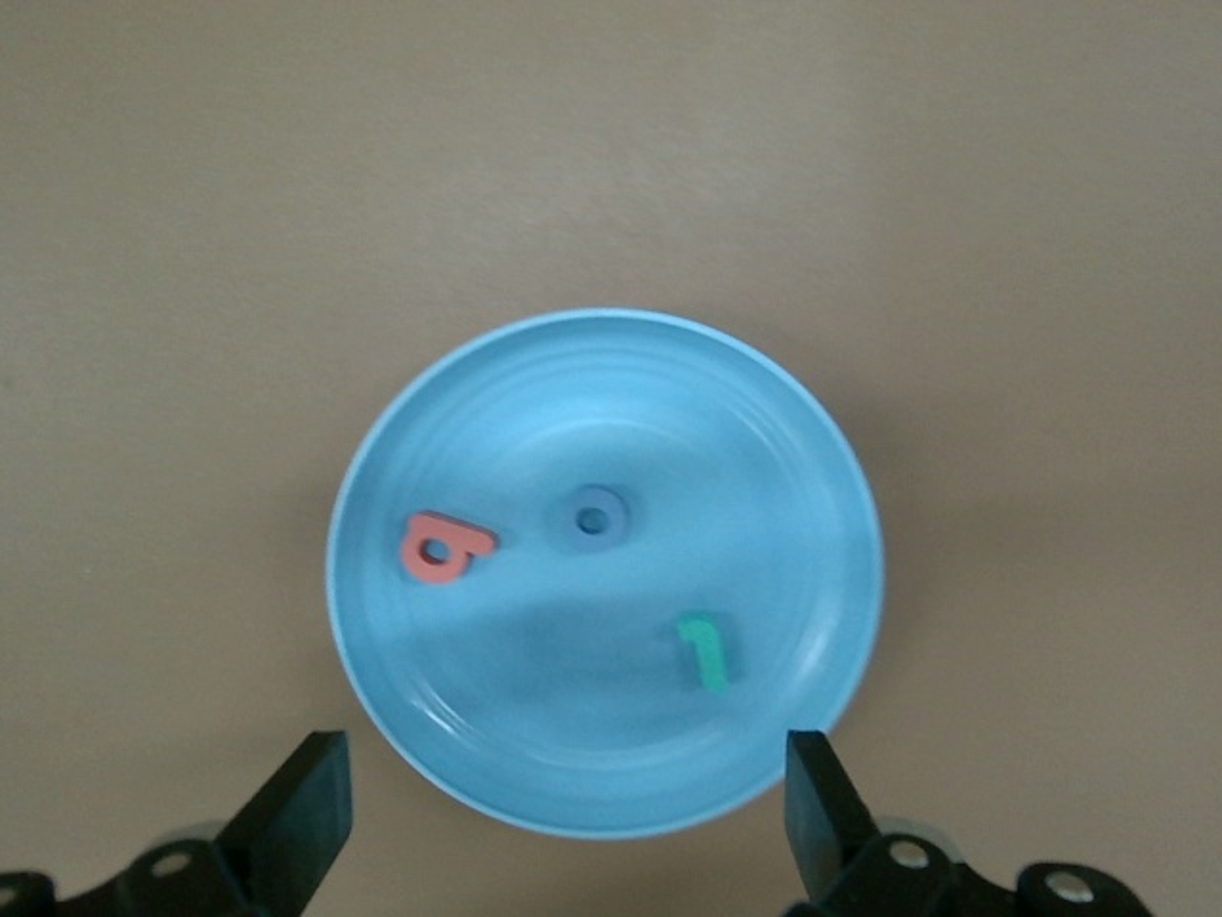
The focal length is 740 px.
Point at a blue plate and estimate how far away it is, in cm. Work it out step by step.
Pixel: (596, 673)
Opposite edges: (412, 764), (795, 380)
Span in pixels = √((795 − 412)² + (764 − 380)²) = 542 px
True span ≈ 19.5 cm
Depth = focal length × true span ÷ span in pixels = 740 × 19.5 ÷ 542 = 26.6 cm
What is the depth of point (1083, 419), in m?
0.28
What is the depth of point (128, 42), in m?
0.25
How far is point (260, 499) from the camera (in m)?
0.28
